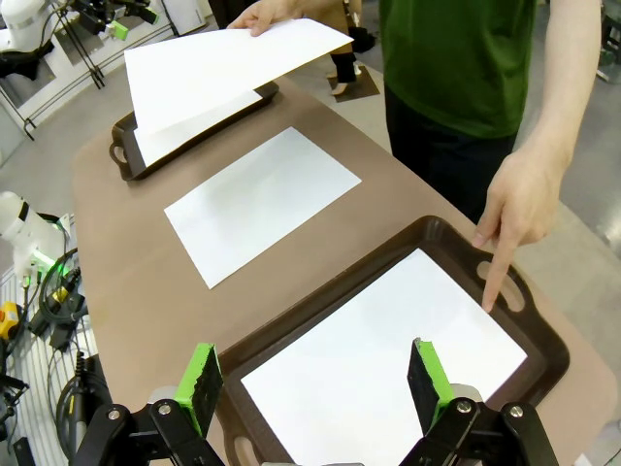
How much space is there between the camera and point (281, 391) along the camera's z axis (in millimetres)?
402

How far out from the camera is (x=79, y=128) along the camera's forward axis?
292.6 cm

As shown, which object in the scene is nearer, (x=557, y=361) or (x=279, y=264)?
(x=557, y=361)

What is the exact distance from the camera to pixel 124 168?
0.686m

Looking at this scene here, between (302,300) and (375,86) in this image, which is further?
(375,86)

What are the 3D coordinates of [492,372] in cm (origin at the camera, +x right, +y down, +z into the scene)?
(21.5, 15.3, 36.2)

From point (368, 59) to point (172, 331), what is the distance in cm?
246.9

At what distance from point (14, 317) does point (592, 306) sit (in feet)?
6.796

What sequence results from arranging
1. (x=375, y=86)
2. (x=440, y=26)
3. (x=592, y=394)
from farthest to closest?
(x=375, y=86) > (x=440, y=26) > (x=592, y=394)

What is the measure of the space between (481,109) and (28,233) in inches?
42.07

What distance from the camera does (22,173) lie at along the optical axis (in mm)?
2816

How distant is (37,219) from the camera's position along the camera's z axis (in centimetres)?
71.8

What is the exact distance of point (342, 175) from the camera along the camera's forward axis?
22.63 inches

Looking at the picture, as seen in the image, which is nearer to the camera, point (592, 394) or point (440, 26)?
point (592, 394)

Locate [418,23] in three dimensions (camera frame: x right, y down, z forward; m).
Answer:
(0.177, -0.368, 0.485)

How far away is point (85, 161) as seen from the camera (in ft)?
2.595

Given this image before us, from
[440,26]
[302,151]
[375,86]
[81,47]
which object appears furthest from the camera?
[81,47]

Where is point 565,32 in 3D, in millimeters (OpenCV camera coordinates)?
(295, -247, 275)

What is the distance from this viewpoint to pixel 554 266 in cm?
128.6

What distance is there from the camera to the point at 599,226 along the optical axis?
4.336ft

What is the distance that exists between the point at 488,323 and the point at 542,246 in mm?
1256

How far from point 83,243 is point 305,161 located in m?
0.484

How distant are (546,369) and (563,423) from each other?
77 millimetres
